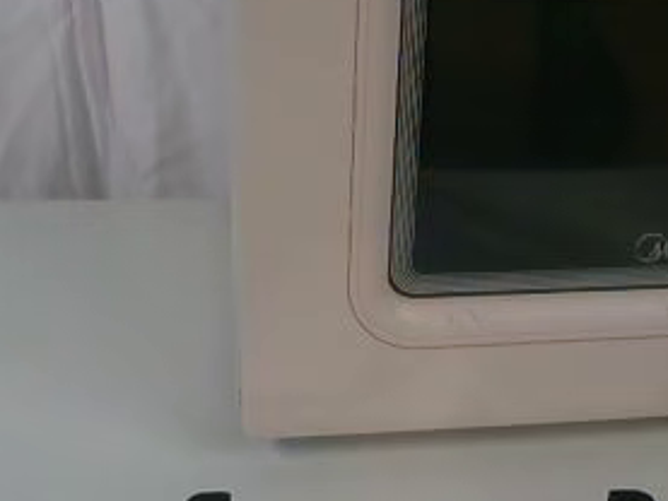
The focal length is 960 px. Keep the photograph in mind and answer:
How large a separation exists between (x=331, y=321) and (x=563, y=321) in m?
0.09

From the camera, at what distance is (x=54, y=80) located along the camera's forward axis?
666mm

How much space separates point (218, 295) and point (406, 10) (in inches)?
9.77

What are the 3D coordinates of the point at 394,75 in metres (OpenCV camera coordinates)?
(0.020, -0.058, 0.313)

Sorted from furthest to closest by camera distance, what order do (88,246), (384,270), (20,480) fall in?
(88,246), (20,480), (384,270)

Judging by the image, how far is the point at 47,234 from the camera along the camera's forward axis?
0.58m

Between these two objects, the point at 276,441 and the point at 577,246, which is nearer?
the point at 577,246

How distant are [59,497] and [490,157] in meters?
0.21

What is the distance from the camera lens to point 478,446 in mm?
391

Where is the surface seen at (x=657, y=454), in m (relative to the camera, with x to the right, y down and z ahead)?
(0.131, 0.082, 0.386)

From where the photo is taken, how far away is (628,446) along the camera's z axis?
0.39 meters

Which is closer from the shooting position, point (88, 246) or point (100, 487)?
point (100, 487)

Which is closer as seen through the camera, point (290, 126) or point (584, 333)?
point (290, 126)

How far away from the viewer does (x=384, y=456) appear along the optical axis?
15.24 inches

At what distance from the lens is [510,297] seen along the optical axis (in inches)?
14.21

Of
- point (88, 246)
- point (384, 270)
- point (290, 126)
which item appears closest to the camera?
point (290, 126)

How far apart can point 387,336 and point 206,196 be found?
1.231ft

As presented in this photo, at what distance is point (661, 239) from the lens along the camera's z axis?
36.0cm

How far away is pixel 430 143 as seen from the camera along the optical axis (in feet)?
1.08

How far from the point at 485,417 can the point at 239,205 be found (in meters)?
0.13

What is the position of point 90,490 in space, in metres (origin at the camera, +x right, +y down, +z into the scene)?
(-0.093, 0.091, 0.372)

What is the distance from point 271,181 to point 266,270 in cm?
3.4

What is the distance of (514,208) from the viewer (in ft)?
1.14
